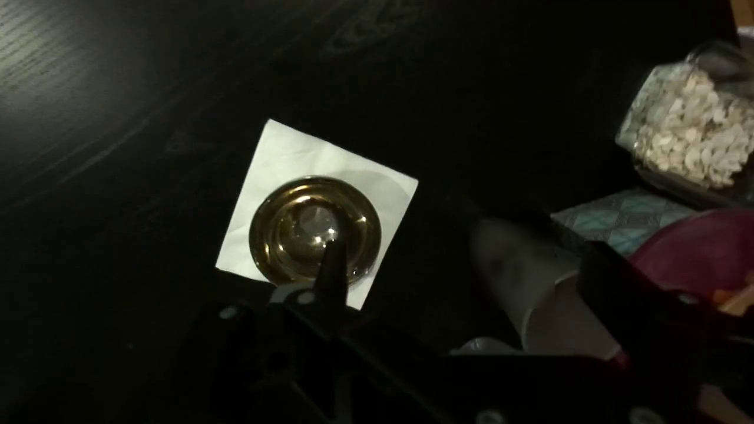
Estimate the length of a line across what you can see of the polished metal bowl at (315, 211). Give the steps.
True span ≈ 12.4 cm
Edges: (250, 230), (380, 229)
Apparent span = √((380 − 250)² + (230 − 229)²) = 130 px
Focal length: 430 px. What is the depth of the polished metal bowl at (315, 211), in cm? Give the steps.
Depth = focal length × true span ÷ apparent span = 430 × 12.4 ÷ 130 = 41.0 cm
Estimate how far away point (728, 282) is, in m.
0.390
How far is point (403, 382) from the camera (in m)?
0.079
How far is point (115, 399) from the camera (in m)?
0.496
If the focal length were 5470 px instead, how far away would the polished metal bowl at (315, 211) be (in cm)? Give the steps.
Depth = focal length × true span ÷ apparent span = 5470 × 12.4 ÷ 130 = 521.8 cm
